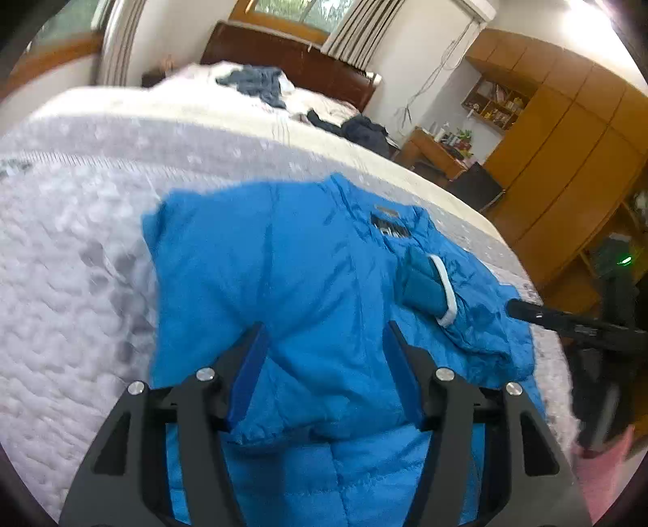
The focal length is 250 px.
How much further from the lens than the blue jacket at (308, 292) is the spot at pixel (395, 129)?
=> Looks like 252.4 cm.
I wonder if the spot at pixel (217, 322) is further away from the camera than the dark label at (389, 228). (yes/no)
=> no
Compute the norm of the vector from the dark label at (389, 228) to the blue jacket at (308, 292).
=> 17.8 cm
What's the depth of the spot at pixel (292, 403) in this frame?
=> Maybe 12.9 cm.
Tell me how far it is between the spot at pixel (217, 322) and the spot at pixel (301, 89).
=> roughly 254.1 cm
